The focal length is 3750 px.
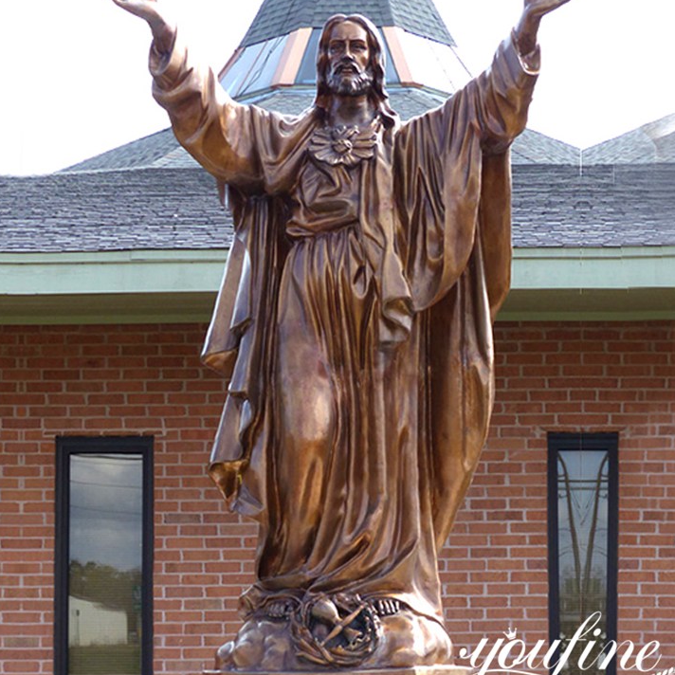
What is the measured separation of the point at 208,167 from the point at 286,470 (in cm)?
108

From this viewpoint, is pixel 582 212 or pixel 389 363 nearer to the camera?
pixel 389 363

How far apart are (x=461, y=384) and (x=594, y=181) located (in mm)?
10656

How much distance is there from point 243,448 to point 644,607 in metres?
9.30

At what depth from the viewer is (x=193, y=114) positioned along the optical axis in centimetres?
1156

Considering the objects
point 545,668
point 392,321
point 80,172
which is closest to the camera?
point 392,321

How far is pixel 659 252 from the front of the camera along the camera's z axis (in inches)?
764

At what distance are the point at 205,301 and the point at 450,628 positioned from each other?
2230 millimetres

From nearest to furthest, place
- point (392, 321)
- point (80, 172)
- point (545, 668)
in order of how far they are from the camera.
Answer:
1. point (392, 321)
2. point (545, 668)
3. point (80, 172)

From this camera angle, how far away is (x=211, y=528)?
20.8m

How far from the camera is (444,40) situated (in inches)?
1098

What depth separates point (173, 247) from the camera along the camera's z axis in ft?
64.1

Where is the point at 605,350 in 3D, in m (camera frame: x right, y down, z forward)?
(1.50, 0.07, 21.04)

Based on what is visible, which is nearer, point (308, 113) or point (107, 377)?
point (308, 113)

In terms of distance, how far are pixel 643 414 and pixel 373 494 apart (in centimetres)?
968

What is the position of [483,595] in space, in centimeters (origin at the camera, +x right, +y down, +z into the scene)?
(80, 141, 2054)

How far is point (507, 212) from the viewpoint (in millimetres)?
11784

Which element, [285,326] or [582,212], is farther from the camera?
[582,212]

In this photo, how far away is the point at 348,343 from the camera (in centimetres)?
1144

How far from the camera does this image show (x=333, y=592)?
1113 cm

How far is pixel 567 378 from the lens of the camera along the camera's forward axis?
68.9 ft

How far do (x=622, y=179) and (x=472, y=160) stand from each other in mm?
10787

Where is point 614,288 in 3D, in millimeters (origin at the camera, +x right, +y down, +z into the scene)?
(1438, -253, 19470)
